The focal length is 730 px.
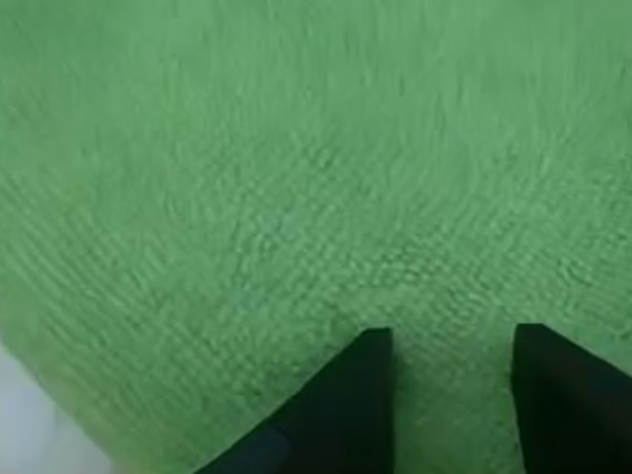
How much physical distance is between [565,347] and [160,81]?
0.079 metres

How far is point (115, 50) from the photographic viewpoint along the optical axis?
5.06 inches

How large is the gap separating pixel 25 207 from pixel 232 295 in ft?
0.116

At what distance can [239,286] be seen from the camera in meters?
0.115

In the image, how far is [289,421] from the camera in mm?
74

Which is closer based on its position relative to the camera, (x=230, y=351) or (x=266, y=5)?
(x=230, y=351)

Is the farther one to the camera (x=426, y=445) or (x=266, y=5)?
(x=266, y=5)

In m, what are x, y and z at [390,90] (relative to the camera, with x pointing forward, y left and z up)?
(0.128, -0.013, 0.026)

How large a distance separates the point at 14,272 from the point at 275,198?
4.1 centimetres

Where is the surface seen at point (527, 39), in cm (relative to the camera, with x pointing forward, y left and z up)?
(13.4, -4.0, 3.7)

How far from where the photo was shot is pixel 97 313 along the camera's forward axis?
4.44 inches

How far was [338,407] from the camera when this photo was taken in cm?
7.7

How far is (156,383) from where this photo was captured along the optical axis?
110 mm

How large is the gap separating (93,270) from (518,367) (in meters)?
0.065

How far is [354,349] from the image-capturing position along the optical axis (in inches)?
3.78

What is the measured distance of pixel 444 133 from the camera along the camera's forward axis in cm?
12.5

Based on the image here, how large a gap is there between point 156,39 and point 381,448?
0.083 meters

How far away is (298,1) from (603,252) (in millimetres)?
70

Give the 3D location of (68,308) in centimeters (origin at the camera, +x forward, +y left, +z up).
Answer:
(11.3, 3.7, -1.1)

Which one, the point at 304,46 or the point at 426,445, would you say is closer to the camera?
the point at 426,445

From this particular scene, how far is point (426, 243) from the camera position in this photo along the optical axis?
118mm
